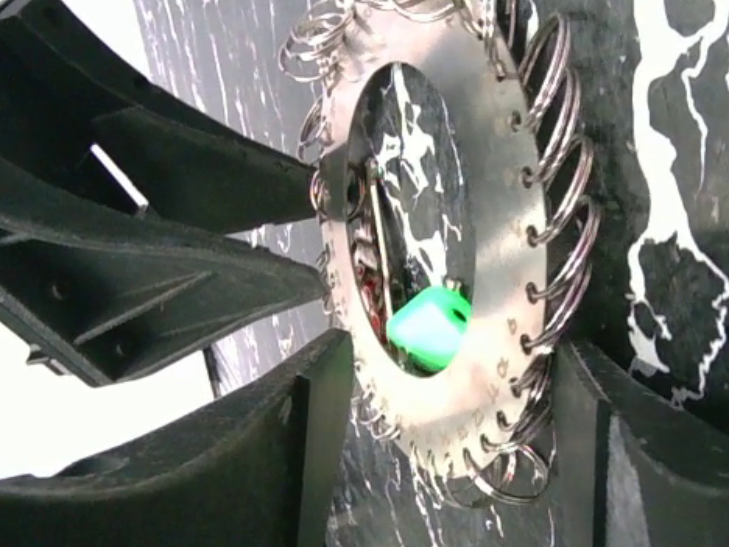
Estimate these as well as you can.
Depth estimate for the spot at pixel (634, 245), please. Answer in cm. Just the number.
11.9
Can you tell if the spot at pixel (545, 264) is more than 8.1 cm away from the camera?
yes
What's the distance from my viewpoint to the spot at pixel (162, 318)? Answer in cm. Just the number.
24.1
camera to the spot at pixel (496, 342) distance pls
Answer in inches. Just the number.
6.1
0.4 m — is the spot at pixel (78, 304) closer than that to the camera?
yes
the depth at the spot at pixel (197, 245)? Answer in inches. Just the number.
8.5
